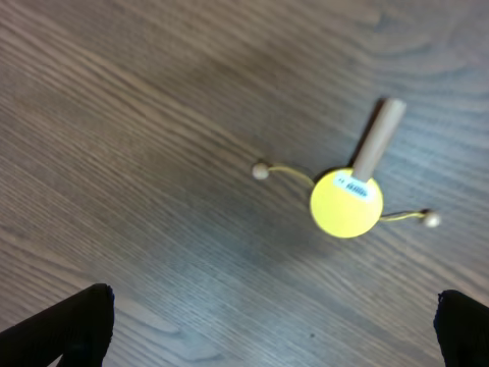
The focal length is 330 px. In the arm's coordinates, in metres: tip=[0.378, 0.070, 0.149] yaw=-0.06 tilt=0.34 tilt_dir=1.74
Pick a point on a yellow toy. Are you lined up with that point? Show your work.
Yellow toy: at (347, 202)
Where the gripper would land: (292, 205)
Gap right in the image ≈ 0.040 m
Gap up in the image ≈ 0.005 m
Image right, in the arm's axes = (cos(yaw), sin(yaw)) = (cos(-0.06), sin(-0.06)) = (0.998, -0.060)
Image up, in the arm's axes = (-sin(yaw), cos(yaw)) = (0.060, 0.998)
Move = gap right × image right + gap up × image up = 0.040 × (0.998, -0.060) + 0.005 × (0.060, 0.998) = (0.040, 0.003) m
Goal = tip + move = (0.378, 0.070) + (0.040, 0.003) = (0.418, 0.073) m
Length of the move = √(0.040² + 0.003²) = 0.040 m
Lined up (within 0.02 m)? 0.040 ≥ 0.02, so no
